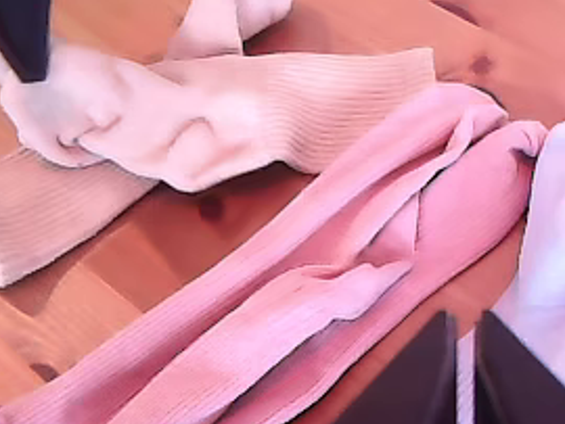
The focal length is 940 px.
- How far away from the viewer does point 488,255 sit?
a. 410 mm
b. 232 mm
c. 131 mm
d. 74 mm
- a
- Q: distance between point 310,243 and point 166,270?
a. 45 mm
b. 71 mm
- b
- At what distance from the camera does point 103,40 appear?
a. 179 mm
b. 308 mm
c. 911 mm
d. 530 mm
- d
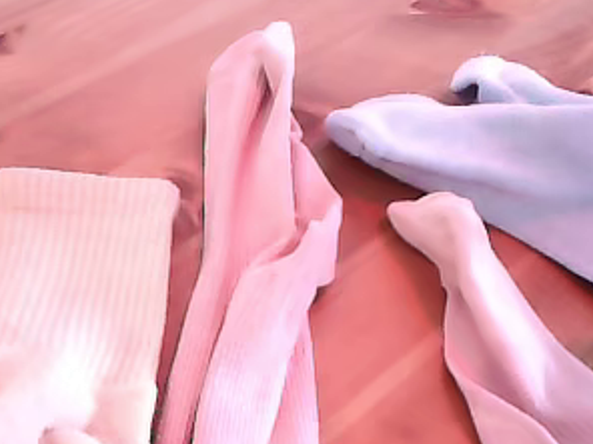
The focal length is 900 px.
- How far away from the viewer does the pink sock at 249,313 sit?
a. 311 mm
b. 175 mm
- a
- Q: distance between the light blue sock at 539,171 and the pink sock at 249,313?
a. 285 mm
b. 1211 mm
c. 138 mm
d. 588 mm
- c
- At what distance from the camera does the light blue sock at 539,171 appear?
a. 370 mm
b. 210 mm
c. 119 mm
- a
